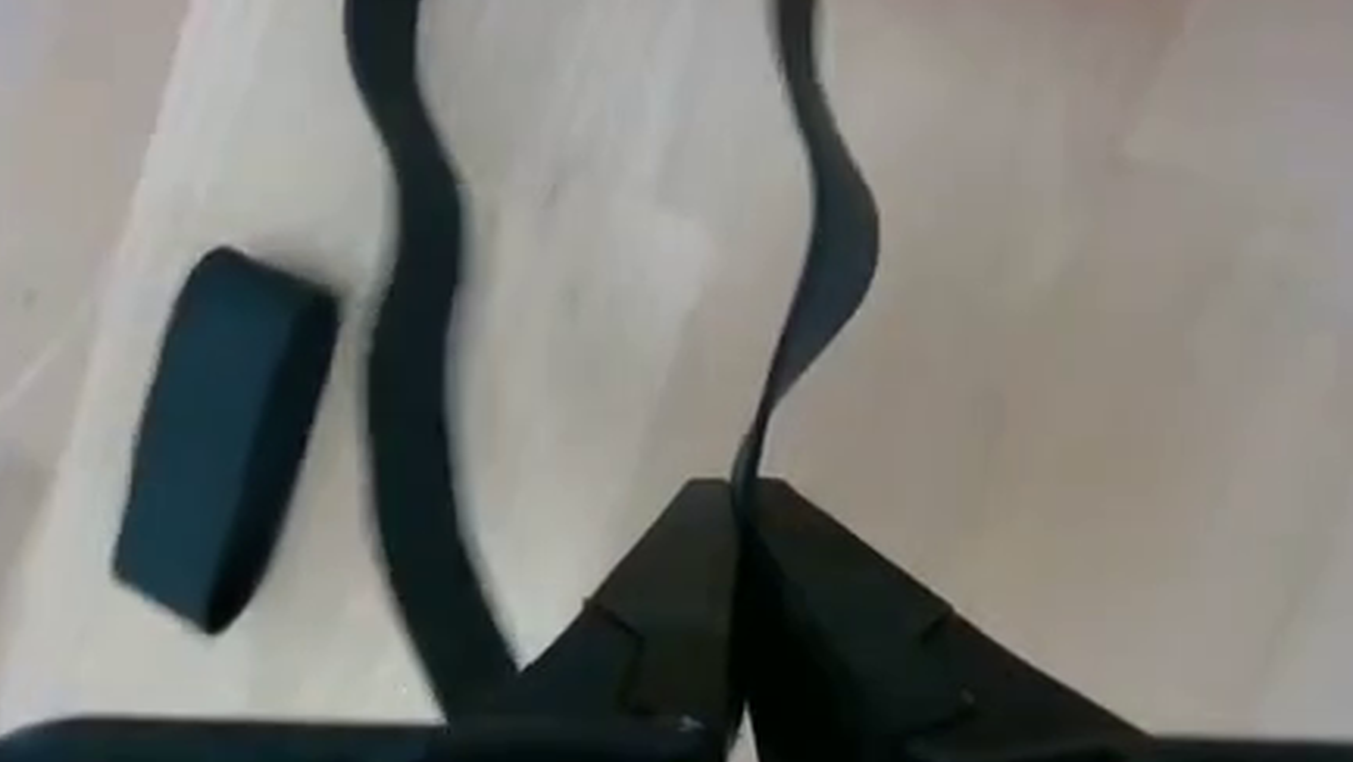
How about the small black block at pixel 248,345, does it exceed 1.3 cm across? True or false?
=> true
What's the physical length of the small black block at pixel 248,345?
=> Roughly 5.6 cm.
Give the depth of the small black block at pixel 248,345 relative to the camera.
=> Depth: 15.4 cm.
